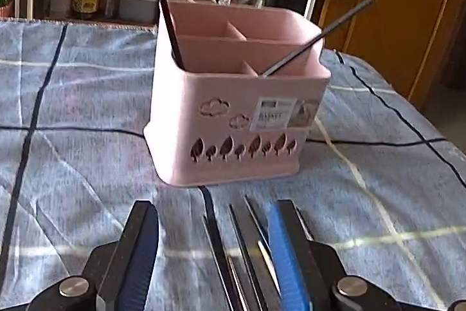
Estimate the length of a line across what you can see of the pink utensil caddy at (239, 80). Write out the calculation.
Physical span ≈ 17.2 cm
Endpoints: (231, 181), (245, 7)
Apparent span = √((245 - 231)² + (181 - 7)²) = 175 px
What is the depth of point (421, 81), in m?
1.858
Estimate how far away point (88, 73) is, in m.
0.488
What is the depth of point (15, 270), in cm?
23.2
